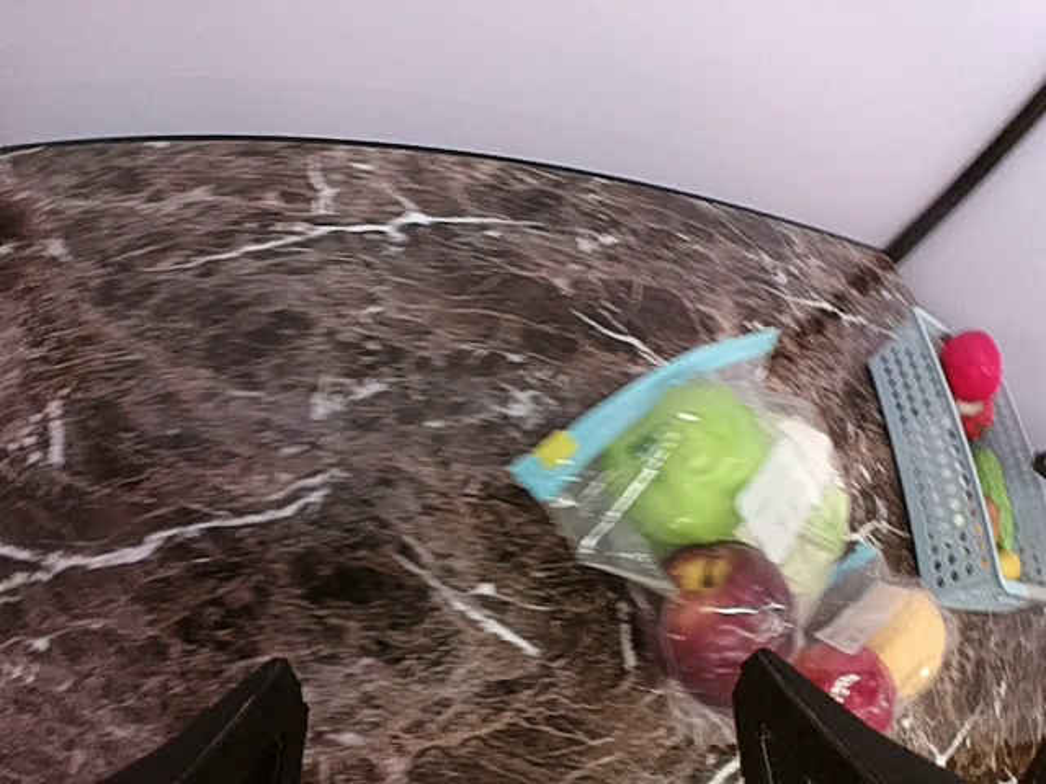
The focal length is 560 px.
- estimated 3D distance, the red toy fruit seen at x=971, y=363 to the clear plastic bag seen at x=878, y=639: 35 centimetres
